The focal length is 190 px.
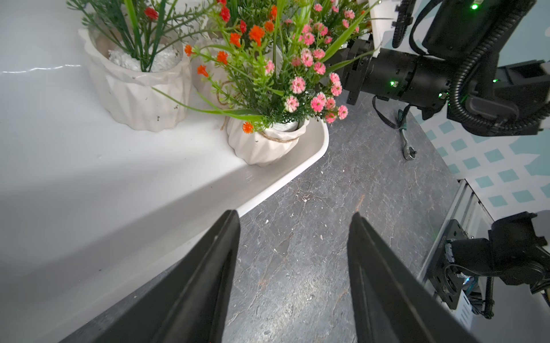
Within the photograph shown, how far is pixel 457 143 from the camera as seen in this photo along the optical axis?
544 millimetres

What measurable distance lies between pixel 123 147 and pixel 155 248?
11.5 cm

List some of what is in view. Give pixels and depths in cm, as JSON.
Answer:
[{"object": "ratchet", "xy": [407, 148], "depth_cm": 47.8}]

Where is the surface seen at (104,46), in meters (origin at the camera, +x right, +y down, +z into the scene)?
(-0.160, -0.105, 0.180)

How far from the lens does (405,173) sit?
452 millimetres

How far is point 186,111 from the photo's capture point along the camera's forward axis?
254mm

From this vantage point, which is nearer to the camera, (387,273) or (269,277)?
(387,273)

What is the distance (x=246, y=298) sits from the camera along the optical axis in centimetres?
21.7

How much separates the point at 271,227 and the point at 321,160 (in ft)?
0.494

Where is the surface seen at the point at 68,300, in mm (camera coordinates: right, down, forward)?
(-164, 100, 153)

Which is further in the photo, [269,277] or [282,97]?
[269,277]

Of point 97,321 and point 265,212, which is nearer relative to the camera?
point 97,321

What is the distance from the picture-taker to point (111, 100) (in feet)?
0.648

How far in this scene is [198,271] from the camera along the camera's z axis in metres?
0.060

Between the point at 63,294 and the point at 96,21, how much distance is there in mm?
216

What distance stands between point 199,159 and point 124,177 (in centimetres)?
8.1

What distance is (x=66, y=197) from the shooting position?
0.585 feet

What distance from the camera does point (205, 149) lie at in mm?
262
